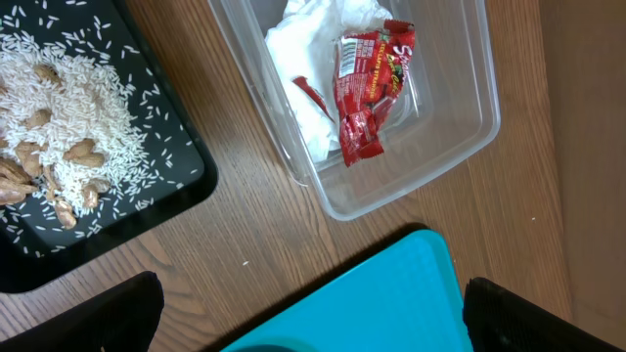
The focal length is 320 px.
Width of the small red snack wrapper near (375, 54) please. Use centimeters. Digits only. 6.1
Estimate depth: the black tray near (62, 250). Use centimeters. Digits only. 27.4
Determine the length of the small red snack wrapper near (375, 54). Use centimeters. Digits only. 11.3
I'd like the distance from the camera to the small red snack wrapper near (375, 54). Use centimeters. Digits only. 26.8
